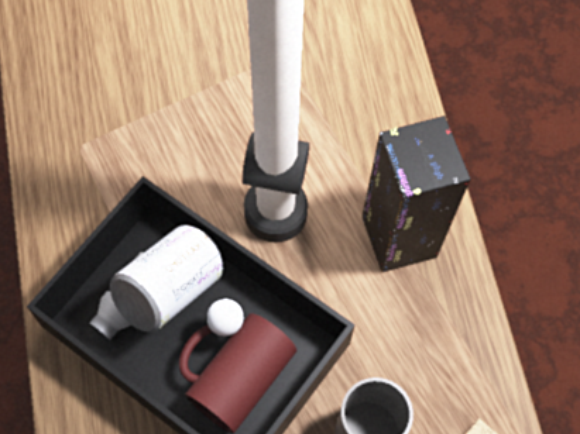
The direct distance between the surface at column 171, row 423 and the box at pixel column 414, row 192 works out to 35.9 centimeters.
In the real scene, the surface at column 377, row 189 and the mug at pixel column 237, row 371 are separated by 24.8 centimeters, point to point.
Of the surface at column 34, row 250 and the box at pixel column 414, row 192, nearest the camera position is the box at pixel column 414, row 192.
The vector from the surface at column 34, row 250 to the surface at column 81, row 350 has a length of 18.0 centimeters.
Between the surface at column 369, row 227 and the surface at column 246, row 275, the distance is 15.7 centimeters.
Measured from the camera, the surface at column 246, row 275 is 114.5 centimeters away.
